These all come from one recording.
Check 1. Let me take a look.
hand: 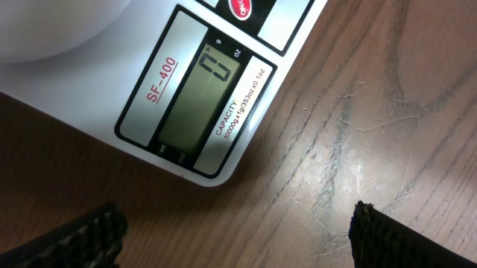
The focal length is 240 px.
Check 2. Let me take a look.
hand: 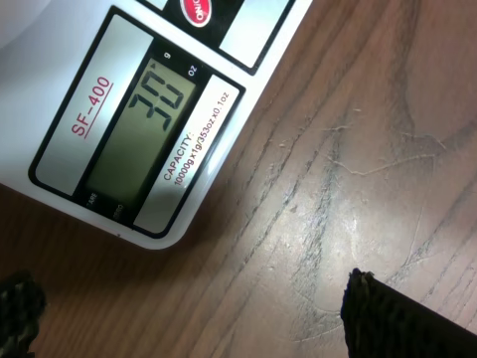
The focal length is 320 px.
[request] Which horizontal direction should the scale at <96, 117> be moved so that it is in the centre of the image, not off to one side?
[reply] Right.
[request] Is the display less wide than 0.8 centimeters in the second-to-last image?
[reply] Nope.
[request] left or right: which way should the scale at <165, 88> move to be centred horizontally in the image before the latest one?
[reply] Right.
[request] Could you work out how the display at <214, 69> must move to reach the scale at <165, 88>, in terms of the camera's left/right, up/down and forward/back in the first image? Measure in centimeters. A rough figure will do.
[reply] Left 2 centimeters, then down 1 centimeter, then back 0 centimeters.
